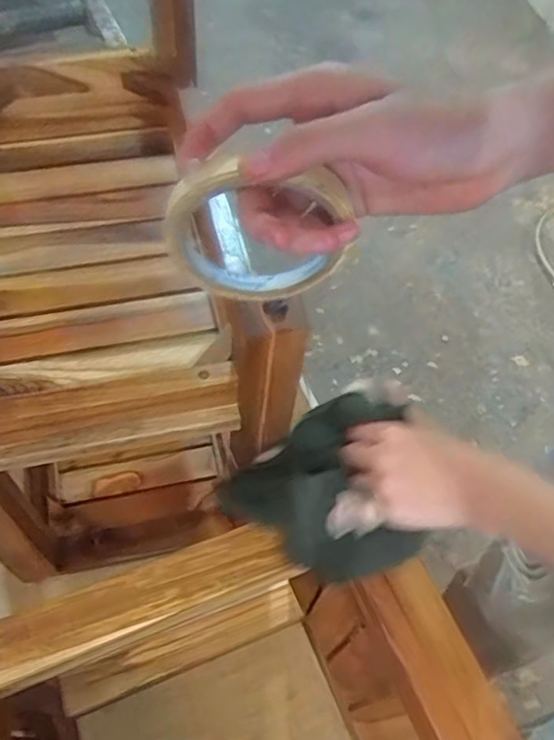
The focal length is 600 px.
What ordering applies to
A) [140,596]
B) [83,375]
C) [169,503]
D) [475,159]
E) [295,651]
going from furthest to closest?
[169,503], [295,651], [83,375], [140,596], [475,159]

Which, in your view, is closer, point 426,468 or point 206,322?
point 426,468

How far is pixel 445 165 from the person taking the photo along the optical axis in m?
0.26

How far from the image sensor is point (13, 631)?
1.378ft

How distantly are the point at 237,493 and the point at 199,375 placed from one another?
0.336 feet

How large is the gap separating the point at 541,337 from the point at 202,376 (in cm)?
128.9

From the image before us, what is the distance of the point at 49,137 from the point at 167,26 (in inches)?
7.42

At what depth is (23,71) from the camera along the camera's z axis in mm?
716

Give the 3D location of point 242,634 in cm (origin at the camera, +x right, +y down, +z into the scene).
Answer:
(-4.1, 31.1, 68.6)

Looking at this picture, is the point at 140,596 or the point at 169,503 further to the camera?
the point at 169,503

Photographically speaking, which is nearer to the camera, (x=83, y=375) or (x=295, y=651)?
(x=83, y=375)

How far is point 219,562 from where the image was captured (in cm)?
46.0

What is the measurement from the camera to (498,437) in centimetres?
131.6

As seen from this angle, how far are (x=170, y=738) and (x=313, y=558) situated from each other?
0.36 meters

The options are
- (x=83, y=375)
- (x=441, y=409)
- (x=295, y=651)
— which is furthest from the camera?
(x=441, y=409)

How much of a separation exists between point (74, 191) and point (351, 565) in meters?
0.48

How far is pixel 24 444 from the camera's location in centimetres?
45.5

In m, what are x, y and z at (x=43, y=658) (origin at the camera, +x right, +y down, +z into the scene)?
(-0.169, 0.208, 0.413)

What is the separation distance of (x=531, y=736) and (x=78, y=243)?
0.69 meters

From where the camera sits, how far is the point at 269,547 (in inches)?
18.38

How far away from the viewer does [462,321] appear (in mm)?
1554

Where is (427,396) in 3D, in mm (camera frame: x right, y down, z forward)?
(343, 62, 1386)

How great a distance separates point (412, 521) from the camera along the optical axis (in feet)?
1.44
